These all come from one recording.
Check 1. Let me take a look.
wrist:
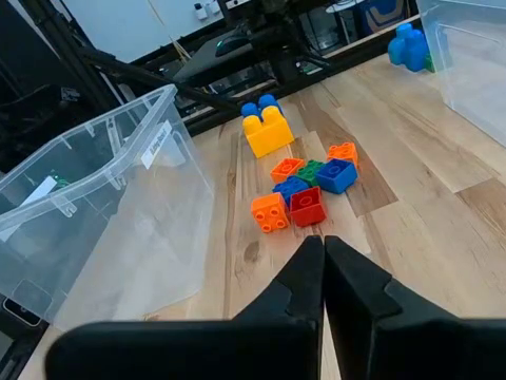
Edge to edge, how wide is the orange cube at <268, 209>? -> 1.3 in
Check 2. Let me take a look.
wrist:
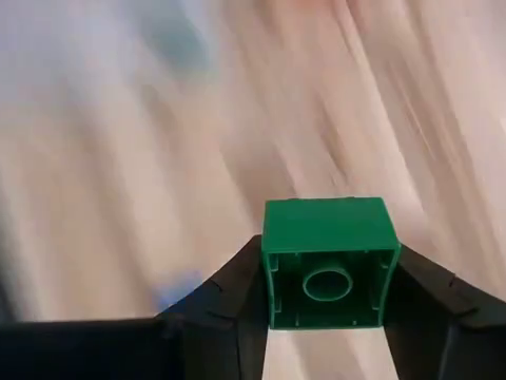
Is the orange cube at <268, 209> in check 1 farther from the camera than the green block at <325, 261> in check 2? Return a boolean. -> true
